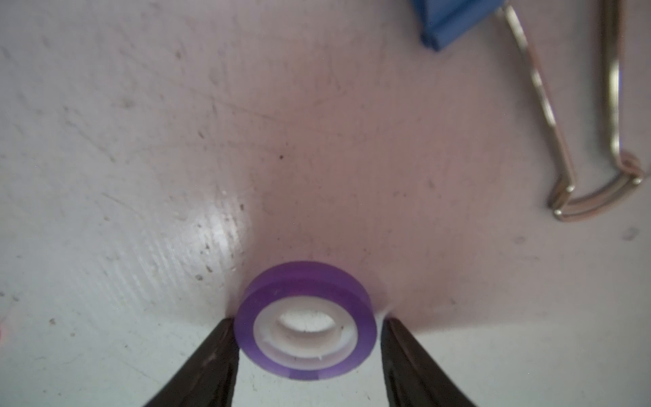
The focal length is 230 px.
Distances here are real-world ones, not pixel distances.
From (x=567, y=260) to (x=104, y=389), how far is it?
0.220 metres

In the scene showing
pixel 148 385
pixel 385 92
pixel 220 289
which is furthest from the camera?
pixel 148 385

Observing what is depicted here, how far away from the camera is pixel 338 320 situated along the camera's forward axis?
88 millimetres

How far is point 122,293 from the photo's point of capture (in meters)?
0.092

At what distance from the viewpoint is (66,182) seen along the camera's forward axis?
0.235 ft

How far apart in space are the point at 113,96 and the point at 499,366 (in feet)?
0.575

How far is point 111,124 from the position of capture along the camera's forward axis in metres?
0.064

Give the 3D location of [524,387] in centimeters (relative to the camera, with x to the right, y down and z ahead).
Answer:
(10.2, 8.4, 11.2)

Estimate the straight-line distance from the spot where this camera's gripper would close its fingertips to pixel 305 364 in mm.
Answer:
14

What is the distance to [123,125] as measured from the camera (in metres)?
0.064

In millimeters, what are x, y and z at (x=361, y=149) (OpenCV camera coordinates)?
(13, -14, 66)

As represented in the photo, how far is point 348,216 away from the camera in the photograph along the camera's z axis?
0.075m

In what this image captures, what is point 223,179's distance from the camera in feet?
0.232

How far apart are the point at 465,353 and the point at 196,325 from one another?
0.120 metres

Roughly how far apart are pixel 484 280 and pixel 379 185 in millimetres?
56

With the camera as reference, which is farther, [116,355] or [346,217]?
[116,355]

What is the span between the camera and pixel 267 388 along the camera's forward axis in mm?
118

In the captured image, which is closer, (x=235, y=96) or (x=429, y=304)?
(x=235, y=96)

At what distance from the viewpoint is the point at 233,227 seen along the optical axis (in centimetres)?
7.8

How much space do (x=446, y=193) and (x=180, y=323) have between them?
11.5 cm

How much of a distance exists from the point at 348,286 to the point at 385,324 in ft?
0.086

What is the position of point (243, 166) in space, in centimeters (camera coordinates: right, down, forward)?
(-2.2, -1.0, 6.9)

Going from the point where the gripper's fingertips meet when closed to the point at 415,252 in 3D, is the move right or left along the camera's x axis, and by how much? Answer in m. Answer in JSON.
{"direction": "right", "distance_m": 0.034}

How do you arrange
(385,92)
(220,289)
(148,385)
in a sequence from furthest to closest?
(148,385) → (220,289) → (385,92)

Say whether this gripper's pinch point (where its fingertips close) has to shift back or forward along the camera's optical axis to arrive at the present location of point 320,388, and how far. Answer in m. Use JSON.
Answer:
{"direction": "forward", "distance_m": 0.021}

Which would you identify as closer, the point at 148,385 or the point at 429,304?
the point at 429,304

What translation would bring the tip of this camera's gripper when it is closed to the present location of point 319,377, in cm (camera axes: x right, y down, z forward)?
(0.0, 2.0, 0.3)
